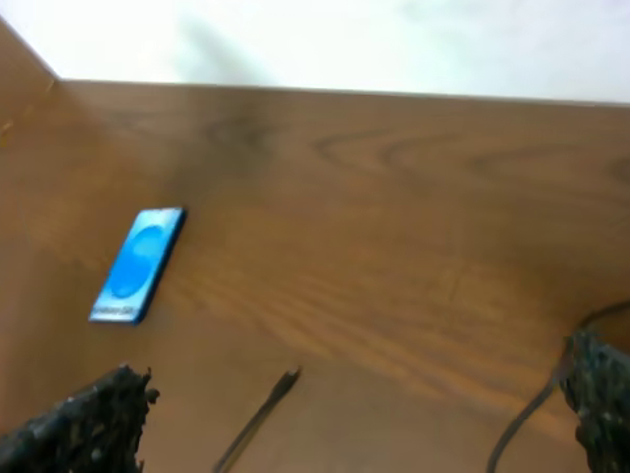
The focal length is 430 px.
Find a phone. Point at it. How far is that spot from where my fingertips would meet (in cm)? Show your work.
Where the fingertips would meet: pixel (337, 391), depth ~ 9.5 cm
Phone: pixel (125, 296), depth ~ 48.8 cm
Forward = object depth - fingertip depth = 48.8 - 9.5 = 39.3 cm
Right of the fingertips ~ -24.5 cm
Down from the fingertips ~ 3.6 cm
Total distance = sqrt(forward**2 + right**2 + down**2) = sqrt(39.3**2 + (-24.5)**2 + 3.6**2) = 46.5 cm
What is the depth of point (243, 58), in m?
0.630
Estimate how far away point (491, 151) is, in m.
0.466
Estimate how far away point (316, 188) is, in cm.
50.8
